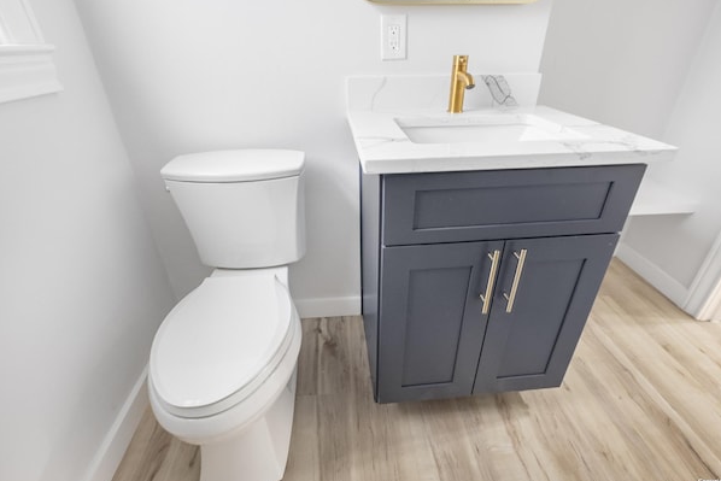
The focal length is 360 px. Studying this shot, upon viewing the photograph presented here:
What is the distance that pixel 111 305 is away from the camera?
1082mm

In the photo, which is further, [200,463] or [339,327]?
[339,327]

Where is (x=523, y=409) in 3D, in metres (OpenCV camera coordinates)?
(0.56, 0.57, 1.21)

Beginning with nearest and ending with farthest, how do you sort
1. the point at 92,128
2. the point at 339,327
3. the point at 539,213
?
the point at 539,213
the point at 92,128
the point at 339,327

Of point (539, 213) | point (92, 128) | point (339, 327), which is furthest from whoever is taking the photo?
point (339, 327)

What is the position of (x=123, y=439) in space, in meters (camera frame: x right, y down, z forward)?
(-0.73, 0.61, 1.11)

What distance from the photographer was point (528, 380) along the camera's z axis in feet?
3.64

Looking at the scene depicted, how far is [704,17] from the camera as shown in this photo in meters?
1.39

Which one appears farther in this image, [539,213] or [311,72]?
[311,72]

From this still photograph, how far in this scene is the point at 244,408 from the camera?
0.78 m

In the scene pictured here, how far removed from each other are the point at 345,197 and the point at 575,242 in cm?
77

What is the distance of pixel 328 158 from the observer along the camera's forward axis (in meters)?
1.26

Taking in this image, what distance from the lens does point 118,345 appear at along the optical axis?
3.65ft

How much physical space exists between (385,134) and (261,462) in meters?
0.95

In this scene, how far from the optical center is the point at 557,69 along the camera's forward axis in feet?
4.71

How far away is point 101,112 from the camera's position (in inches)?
42.6

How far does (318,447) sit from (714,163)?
6.14ft

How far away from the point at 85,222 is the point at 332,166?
750mm

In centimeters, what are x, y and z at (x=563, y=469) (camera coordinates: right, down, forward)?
(59, 67, 104)

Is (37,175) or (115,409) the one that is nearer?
(37,175)

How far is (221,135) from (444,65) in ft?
2.55

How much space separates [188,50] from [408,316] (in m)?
1.01

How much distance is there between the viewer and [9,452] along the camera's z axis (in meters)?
0.74
